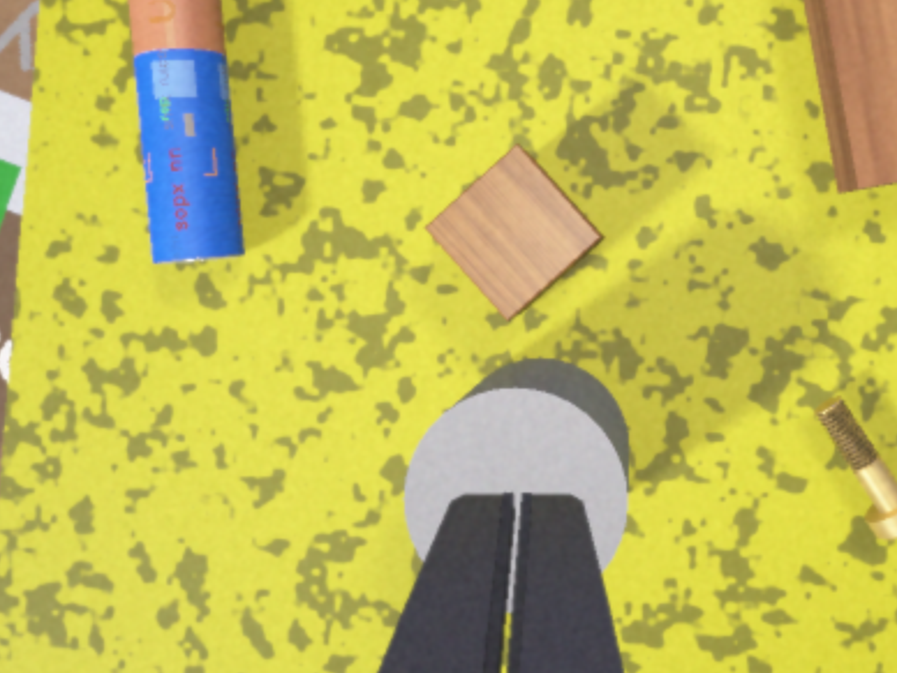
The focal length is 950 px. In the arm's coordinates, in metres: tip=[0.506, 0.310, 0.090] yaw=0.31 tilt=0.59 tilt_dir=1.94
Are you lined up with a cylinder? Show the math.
Cylinder: at (525, 452)
Spot straight below the gripper: (559, 413)
Error right in the picture ≈ -0.007 m
Error up in the picture ≈ -0.008 m
Picture right, in the arm's axes = (cos(yaw), sin(yaw)) = (cos(0.31), sin(0.31)) = (0.952, 0.305)
Picture up, in the arm's axes = (-sin(yaw), cos(yaw)) = (-0.305, 0.952)
Move = error right * picture right + error up * picture up = -0.007 * (0.952, 0.305) + (-0.008) * (-0.305, 0.952) = (-0.004, -0.010) m
New position = tip + move = (0.506, 0.310) + (-0.004, -0.010) = (0.502, 0.300) m
Length of the move = sqrt((-0.004)^2 + (-0.010)^2) = 0.011 m
Lined up (within 0.02 m)? 0.011 < 0.02, so yes
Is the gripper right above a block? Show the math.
Block: at (514, 232)
Spot straight below the gripper: (559, 413)
Error right in the picture ≈ -0.012 m
Error up in the picture ≈ 0.037 m
Picture right, in the arm's axes = (cos(yaw), sin(yaw)) = (cos(0.31), sin(0.31)) = (0.952, 0.305)
Picture up, in the arm's axes = (-sin(yaw), cos(yaw)) = (-0.305, 0.952)
Move = error right * picture right + error up * picture up = -0.012 * (0.952, 0.305) + 0.037 * (-0.305, 0.952) = (-0.023, 0.032) m
New position = tip + move = (0.506, 0.310) + (-0.023, 0.032) = (0.483, 0.342) m
Length of the move = sqrt((-0.023)^2 + 0.032^2) = 0.039 m
Lined up (within 0.02 m)? 0.039 >= 0.02, so no
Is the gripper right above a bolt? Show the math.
Bolt: at (875, 475)
Spot straight below the gripper: (559, 413)
Error right in the picture ≈ 0.071 m
Error up in the picture ≈ -0.021 m
Picture right, in the arm's axes = (cos(yaw), sin(yaw)) = (cos(0.31), sin(0.31)) = (0.952, 0.305)
Picture up, in the arm's axes = (-sin(yaw), cos(yaw)) = (-0.305, 0.952)
Move = error right * picture right + error up * picture up = 0.071 * (0.952, 0.305) + (-0.021) * (-0.305, 0.952) = (0.074, 0.002) m
New position = tip + move = (0.506, 0.310) + (0.074, 0.002) = (0.580, 0.312) m
Length of the move = sqrt(0.074^2 + 0.002^2) = 0.074 m
Lined up (within 0.02 m)? 0.074 >= 0.02, so no
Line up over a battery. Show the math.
Battery: at (186, 114)
Spot straight below the gripper: (559, 413)
Error right in the picture ≈ -0.091 m
Error up in the picture ≈ 0.064 m
Picture right, in the arm's axes = (cos(yaw), sin(yaw)) = (cos(0.31), sin(0.31)) = (0.952, 0.305)
Picture up, in the arm's axes = (-sin(yaw), cos(yaw)) = (-0.305, 0.952)
Move = error right * picture right + error up * picture up = -0.091 * (0.952, 0.305) + 0.064 * (-0.305, 0.952) = (-0.106, 0.033) m
New position = tip + move = (0.506, 0.310) + (-0.106, 0.033) = (0.400, 0.343) m
Length of the move = sqrt((-0.106)^2 + 0.033^2) = 0.111 m
Lined up before the move (within 0.02 m)? 0.111 >= 0.02, so no
